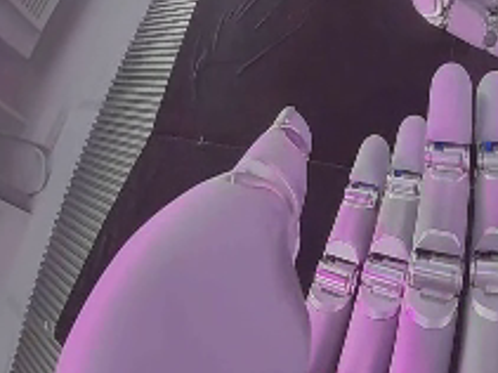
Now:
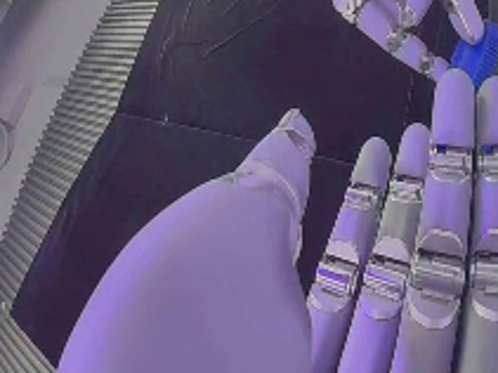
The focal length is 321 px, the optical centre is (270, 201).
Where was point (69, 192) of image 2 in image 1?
[109, 214]
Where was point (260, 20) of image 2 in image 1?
[293, 34]
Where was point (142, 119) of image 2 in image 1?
[180, 139]
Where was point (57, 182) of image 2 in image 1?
[96, 204]
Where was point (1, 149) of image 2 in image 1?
[38, 173]
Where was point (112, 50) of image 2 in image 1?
[144, 72]
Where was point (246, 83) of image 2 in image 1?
[283, 100]
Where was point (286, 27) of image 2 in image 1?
[320, 40]
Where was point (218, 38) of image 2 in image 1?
[252, 55]
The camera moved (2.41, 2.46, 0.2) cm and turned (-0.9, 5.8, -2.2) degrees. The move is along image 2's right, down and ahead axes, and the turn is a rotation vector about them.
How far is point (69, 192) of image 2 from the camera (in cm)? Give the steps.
Match in image 1: (109, 214)
Lens distortion: too large to triangulate
Depth by eye ~ 111.1 cm
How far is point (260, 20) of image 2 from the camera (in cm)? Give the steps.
Match in image 1: (293, 34)
Lens distortion: too large to triangulate
Depth by eye ~ 99.5 cm
